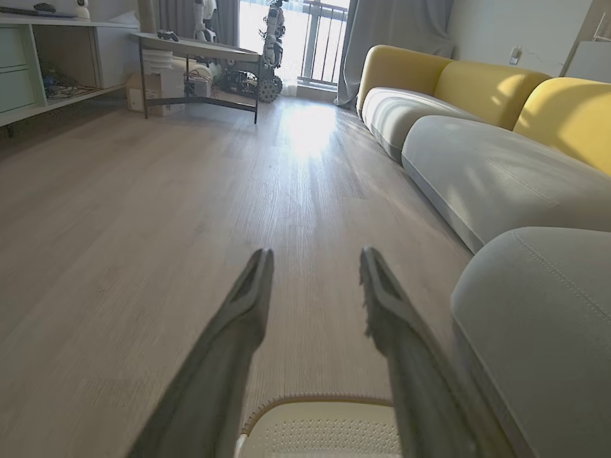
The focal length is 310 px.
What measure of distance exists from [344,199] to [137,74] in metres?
1.612

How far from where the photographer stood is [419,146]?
1.504 meters

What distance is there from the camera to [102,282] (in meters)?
0.769

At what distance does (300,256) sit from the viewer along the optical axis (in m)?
0.960

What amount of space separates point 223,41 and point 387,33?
167.1cm

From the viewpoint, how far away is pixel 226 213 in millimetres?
1123

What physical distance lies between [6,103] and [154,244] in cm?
90.5

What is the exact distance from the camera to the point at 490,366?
534 mm

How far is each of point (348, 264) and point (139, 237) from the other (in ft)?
2.024

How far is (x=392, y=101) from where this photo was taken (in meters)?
2.016

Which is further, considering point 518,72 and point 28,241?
point 518,72

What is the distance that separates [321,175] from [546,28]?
1.798m

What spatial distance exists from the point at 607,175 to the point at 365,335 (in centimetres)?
101.5

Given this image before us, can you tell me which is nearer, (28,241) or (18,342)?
(18,342)

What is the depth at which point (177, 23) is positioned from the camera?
2.895 m

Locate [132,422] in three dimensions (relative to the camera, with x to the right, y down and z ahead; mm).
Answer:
(-278, 312, 517)

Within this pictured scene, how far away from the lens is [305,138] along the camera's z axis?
209.2 cm

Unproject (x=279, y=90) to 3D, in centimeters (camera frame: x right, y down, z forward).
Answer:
(-26.6, -141.5, 317.0)

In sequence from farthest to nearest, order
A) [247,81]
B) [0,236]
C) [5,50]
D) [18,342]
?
[247,81] → [5,50] → [0,236] → [18,342]

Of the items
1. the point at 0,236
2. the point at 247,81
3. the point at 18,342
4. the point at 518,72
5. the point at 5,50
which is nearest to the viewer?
the point at 18,342

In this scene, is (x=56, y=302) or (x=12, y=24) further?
(x=12, y=24)

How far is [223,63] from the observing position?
9.953 feet

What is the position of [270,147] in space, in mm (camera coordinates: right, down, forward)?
(-202, -475, 1819)
